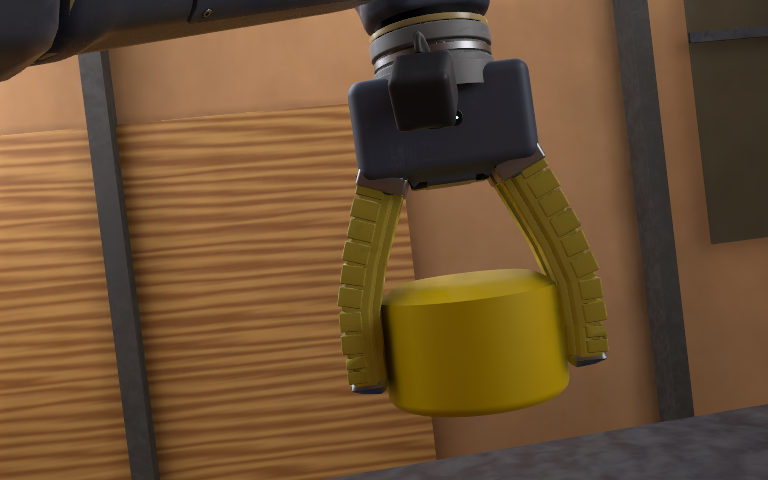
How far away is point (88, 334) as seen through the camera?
2303 mm

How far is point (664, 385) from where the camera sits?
2561 millimetres

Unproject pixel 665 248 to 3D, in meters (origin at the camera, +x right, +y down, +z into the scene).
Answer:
(1.002, 0.030, 2.500)

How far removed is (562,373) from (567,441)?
944 millimetres

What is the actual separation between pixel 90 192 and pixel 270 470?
110.5 cm

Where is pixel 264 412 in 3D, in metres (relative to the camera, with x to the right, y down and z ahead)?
(-0.406, 0.585, 2.384)

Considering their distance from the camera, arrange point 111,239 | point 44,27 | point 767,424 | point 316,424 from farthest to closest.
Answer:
point 316,424
point 111,239
point 767,424
point 44,27

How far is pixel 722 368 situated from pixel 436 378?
2.715 meters

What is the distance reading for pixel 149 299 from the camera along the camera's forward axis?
2331mm

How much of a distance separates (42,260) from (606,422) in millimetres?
2066

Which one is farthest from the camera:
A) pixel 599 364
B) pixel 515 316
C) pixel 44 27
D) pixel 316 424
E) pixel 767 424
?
pixel 599 364

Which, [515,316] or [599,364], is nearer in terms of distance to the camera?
[515,316]

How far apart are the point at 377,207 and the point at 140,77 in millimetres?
2263

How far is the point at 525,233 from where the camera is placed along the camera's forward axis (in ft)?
1.245

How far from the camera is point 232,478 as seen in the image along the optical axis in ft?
7.772

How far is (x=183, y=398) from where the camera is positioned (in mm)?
2346

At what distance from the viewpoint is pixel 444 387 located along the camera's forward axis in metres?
0.332

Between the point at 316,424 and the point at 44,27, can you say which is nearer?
the point at 44,27

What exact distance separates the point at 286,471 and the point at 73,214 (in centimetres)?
111.2

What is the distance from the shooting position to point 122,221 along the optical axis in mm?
2245

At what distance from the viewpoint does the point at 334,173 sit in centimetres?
241.8

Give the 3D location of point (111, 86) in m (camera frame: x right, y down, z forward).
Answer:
(-0.903, -0.508, 2.327)

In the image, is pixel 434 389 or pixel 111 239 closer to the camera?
pixel 434 389
